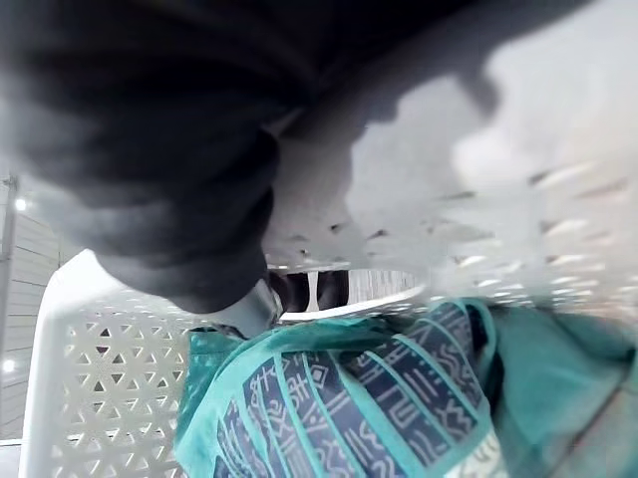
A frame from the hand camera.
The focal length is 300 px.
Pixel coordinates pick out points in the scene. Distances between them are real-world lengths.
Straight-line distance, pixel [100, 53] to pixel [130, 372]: 0.218 metres.
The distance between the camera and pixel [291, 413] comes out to 0.118 metres.
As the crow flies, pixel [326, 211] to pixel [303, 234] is 0.016 metres.
